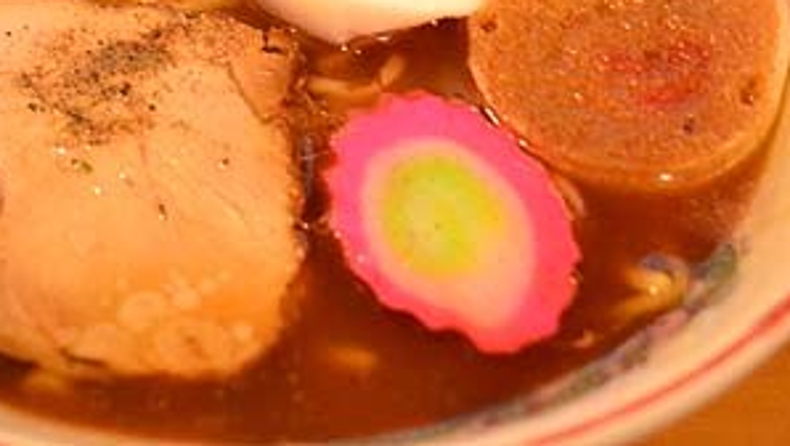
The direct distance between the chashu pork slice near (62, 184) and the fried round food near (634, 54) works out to 111 mm.
